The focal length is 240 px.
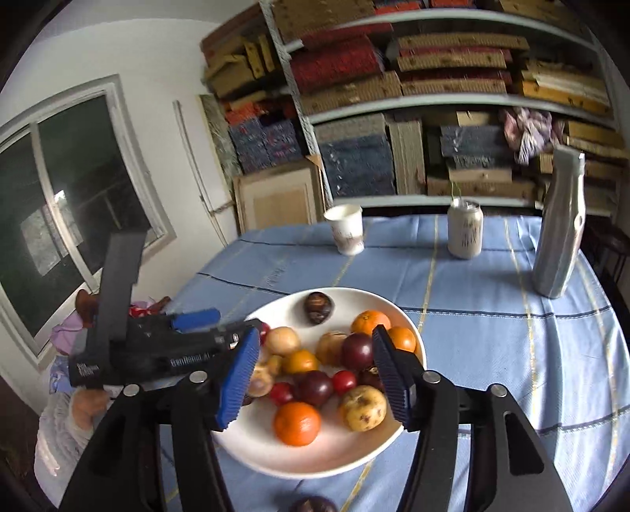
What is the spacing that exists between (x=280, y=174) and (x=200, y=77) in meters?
1.00

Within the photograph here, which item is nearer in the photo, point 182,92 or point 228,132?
point 182,92

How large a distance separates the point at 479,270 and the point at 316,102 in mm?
1159

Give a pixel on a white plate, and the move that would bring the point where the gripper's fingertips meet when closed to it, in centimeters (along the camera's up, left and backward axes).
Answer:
(347, 452), offset (-12.5, -2.6, -3.8)

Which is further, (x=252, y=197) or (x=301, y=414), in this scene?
(x=252, y=197)

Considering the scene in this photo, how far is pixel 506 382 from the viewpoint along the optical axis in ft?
0.58

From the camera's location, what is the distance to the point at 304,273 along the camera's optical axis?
0.47 metres

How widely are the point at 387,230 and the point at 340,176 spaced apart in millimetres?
909

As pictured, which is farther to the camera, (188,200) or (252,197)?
(252,197)

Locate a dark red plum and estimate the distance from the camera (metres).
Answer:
[357,350], 0.222 metres

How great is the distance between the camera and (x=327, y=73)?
2.839 feet

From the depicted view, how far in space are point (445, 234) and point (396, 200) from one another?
86.8 centimetres

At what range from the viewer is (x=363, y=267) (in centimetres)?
43.2

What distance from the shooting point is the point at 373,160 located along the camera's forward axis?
1169mm

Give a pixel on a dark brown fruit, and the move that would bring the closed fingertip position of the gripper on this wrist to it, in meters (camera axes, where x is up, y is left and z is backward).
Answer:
(318,307), offset (-0.016, -0.002, -0.196)

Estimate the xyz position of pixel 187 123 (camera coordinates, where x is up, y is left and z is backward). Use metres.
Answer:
(0.903, 0.805, -1.158)

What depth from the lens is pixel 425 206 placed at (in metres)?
1.18

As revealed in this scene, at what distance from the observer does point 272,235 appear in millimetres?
656

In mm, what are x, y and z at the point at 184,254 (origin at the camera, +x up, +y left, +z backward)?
(88, 799, -1318)

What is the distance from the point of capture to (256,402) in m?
0.24
